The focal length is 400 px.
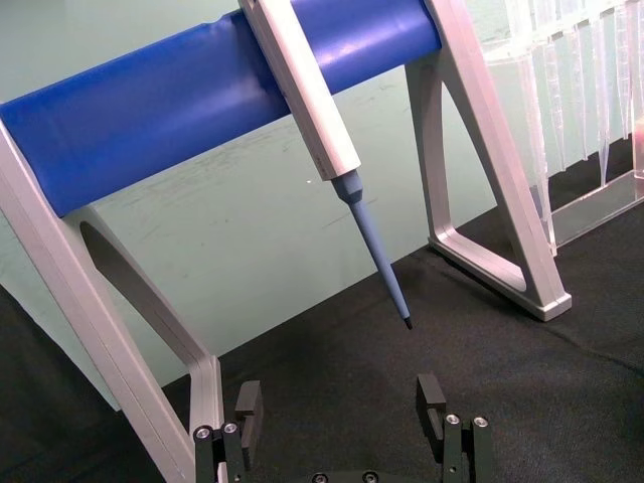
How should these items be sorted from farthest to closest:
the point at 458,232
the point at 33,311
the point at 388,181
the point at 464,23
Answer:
the point at 388,181
the point at 33,311
the point at 458,232
the point at 464,23

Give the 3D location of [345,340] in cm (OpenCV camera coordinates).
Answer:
(2.0, 9.3, 35.2)

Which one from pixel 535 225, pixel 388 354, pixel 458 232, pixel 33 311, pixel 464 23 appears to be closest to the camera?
pixel 464 23

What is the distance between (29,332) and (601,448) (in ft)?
2.09

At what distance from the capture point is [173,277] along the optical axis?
2.126 feet

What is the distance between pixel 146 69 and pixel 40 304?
0.52 m

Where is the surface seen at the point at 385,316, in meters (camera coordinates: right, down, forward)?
(0.056, 0.073, 0.359)

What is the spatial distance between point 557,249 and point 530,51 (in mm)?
168

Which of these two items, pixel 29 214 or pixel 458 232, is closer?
pixel 29 214

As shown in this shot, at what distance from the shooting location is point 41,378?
536 mm

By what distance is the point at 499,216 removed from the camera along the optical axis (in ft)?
1.41

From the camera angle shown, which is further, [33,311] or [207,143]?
[33,311]

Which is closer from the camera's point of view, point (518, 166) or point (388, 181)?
point (518, 166)

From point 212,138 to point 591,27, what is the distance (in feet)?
1.26

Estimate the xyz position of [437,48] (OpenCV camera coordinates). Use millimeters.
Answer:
(74, -122, 257)

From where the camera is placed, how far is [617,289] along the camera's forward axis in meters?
0.28

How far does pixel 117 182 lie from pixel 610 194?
40.9 centimetres

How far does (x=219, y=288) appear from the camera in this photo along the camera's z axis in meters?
0.68

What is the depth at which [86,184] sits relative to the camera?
0.738 ft

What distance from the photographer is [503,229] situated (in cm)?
41.1

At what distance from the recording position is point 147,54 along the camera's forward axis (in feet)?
0.75

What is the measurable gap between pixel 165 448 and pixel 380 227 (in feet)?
1.91

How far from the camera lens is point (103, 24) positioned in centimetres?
52.9
